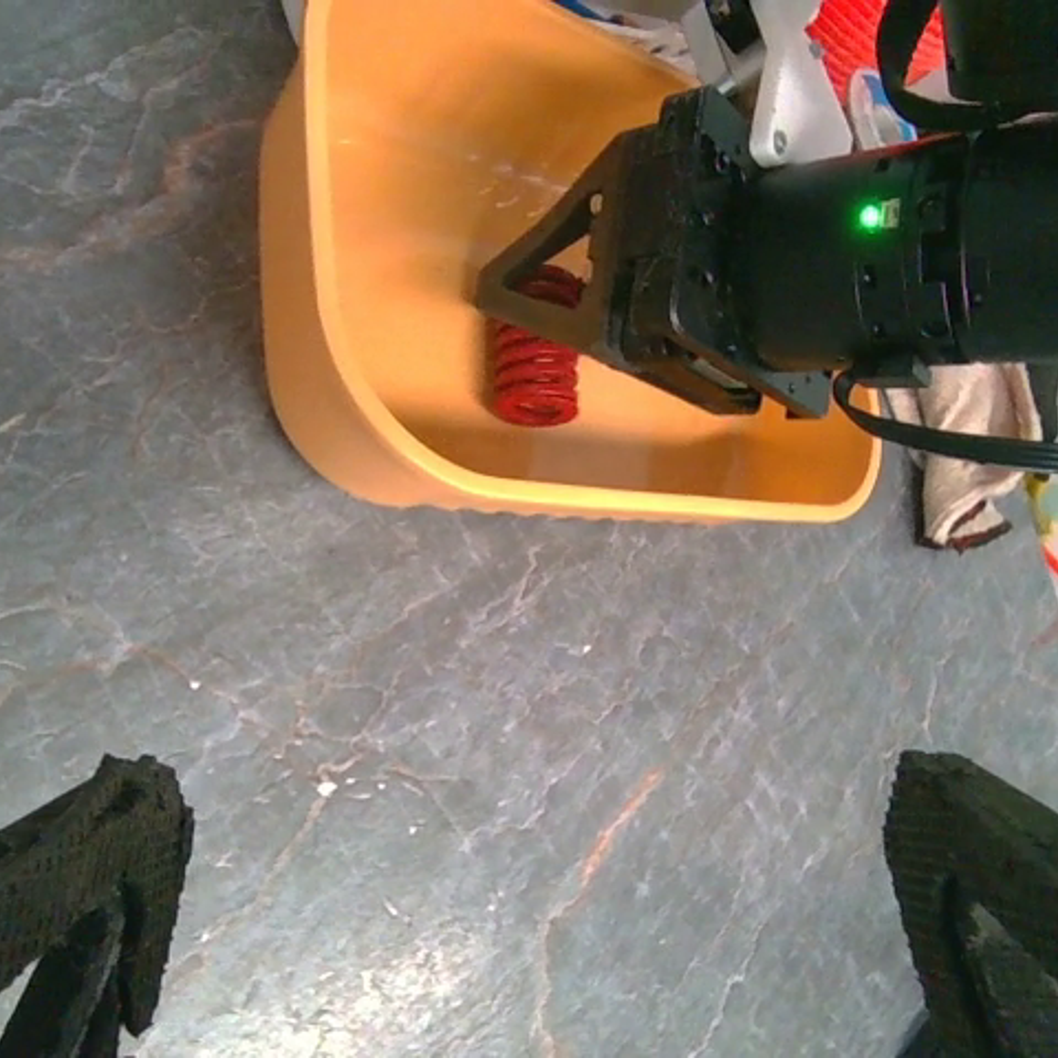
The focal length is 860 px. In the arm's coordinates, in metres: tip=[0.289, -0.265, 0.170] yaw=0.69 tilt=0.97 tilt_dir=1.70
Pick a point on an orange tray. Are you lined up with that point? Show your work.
Orange tray: pixel (433, 122)
Going straight down, the gripper lands at: (163, 835)
Gap right in the image ≈ 0.057 m
Gap up in the image ≈ 0.246 m
Image right, in the arm's axes = (cos(yaw), sin(yaw)) = (cos(0.69), sin(0.69)) = (0.771, 0.637)
Image up, in the arm's axes = (-sin(yaw), cos(yaw)) = (-0.637, 0.771)
Move = gap right * image right + gap up * image up = 0.057 * (0.771, 0.637) + 0.246 * (-0.637, 0.771) = (-0.113, 0.226) m
New position = tip + move = (0.289, -0.265) + (-0.113, 0.226) = (0.176, -0.039) m
Length of the move = sqrt((-0.113)^2 + 0.226^2) = 0.253 m
Lined up (within 0.02 m)? 0.253 >= 0.02, so no
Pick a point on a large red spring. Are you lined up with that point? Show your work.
Large red spring: pixel (532, 369)
Going straight down, the gripper lands at: (163, 835)
Gap right in the image ≈ 0.096 m
Gap up in the image ≈ 0.153 m
Image right, in the arm's axes = (cos(yaw), sin(yaw)) = (cos(0.69), sin(0.69)) = (0.771, 0.637)
Image up, in the arm's axes = (-sin(yaw), cos(yaw)) = (-0.637, 0.771)
Move = gap right * image right + gap up * image up = 0.096 * (0.771, 0.637) + 0.153 * (-0.637, 0.771) = (-0.023, 0.179) m
New position = tip + move = (0.289, -0.265) + (-0.023, 0.179) = (0.266, -0.086) m
Length of the move = sqrt((-0.023)^2 + 0.179^2) = 0.180 m
Lined up (within 0.02 m)? 0.180 >= 0.02, so no
